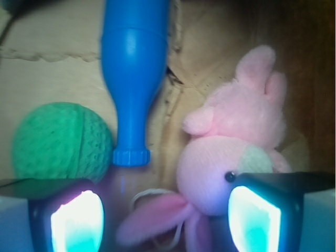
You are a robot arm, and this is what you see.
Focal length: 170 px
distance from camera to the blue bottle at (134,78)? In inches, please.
3.4 in or so.
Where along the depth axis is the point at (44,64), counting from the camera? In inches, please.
About 4.0 in from the camera.
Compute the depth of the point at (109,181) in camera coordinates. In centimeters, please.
About 9.7 cm from the camera.
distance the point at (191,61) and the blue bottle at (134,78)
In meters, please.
About 0.048 m.
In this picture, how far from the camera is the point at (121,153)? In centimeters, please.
I'd estimate 8.4 cm.
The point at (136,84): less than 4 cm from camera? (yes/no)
no
